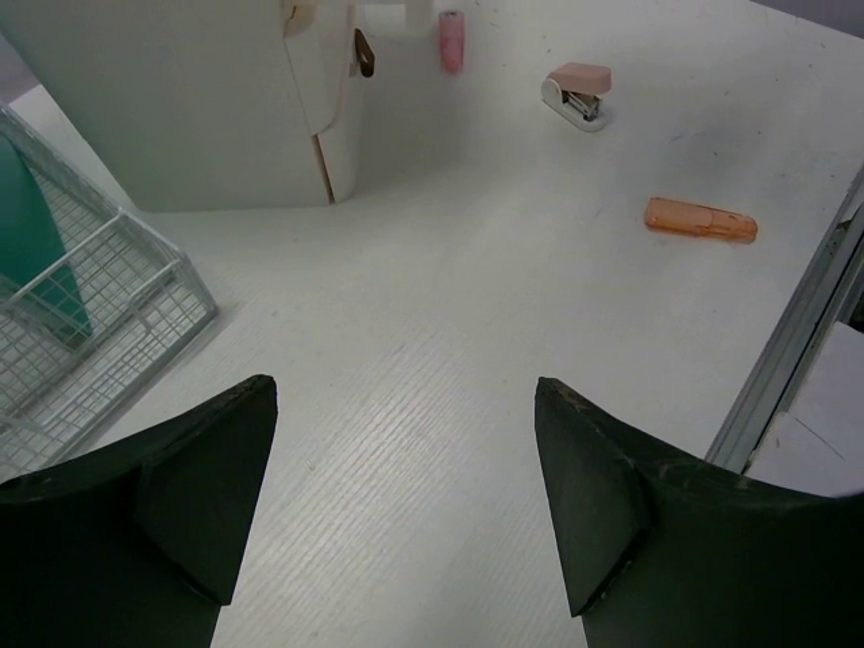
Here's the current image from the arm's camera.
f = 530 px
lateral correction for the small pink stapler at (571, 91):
Right.
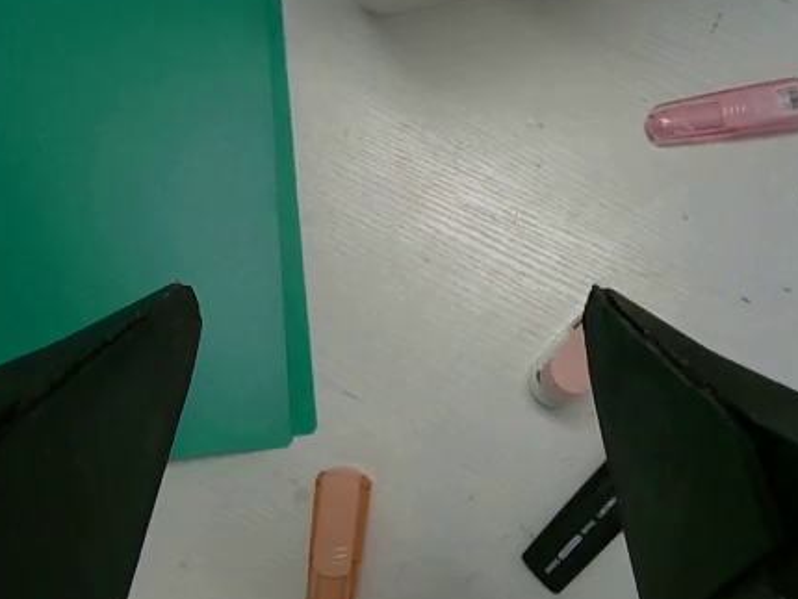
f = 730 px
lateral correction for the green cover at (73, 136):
Left.
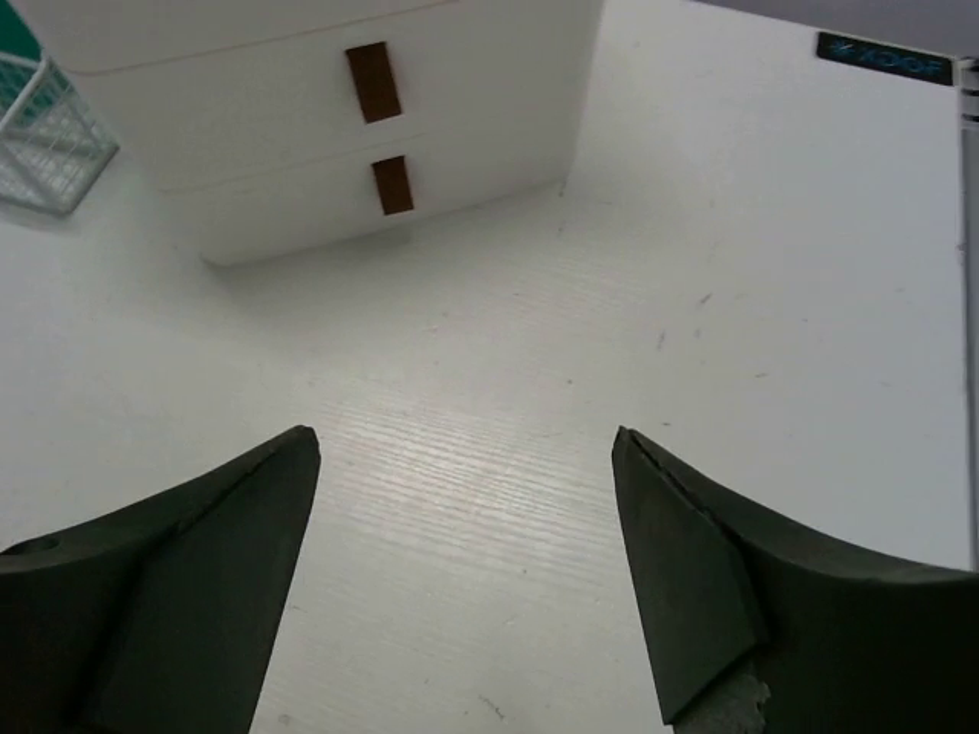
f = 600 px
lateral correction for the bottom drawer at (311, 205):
Left.
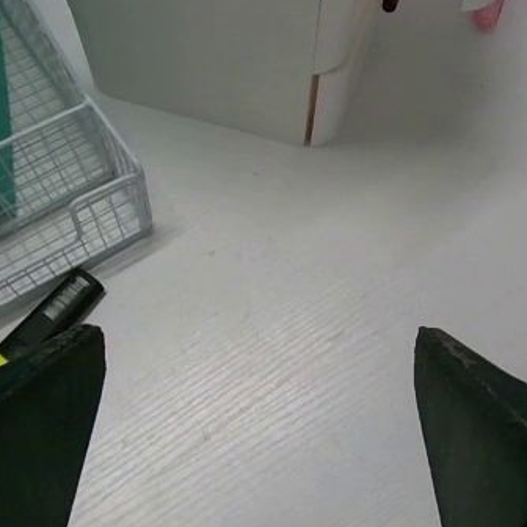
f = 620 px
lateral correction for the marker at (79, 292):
Left.
